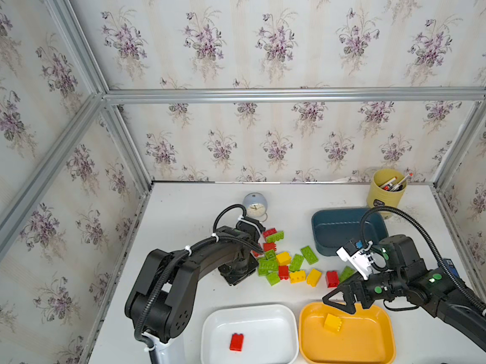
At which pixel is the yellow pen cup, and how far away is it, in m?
(387, 186), 1.098 m
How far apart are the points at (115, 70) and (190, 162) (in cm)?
38.5
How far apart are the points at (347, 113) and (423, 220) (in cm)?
47.8
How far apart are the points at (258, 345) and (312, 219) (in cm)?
43.5
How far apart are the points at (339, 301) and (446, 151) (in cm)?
73.2
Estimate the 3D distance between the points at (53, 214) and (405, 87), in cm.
108.3
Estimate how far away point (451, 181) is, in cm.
123.7
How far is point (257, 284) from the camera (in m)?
0.968
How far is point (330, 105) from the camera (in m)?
1.074
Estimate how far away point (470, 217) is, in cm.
111.5
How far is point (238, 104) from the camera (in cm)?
106.2
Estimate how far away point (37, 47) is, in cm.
73.0
